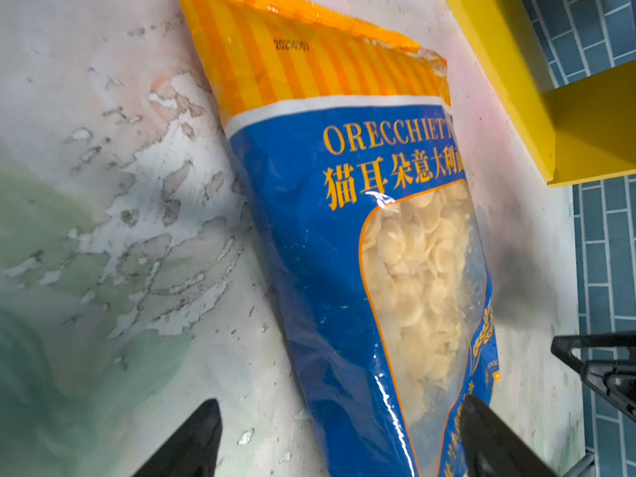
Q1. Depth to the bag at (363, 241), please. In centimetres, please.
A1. It's roughly 13.1 cm from the lens.

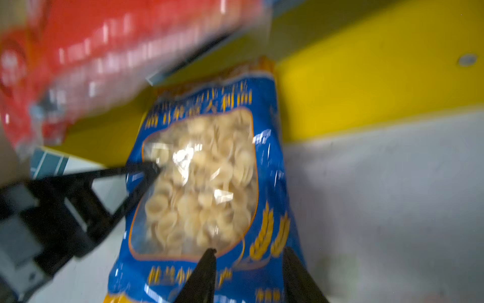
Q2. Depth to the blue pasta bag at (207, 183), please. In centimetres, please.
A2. It's roughly 16.3 cm from the lens.

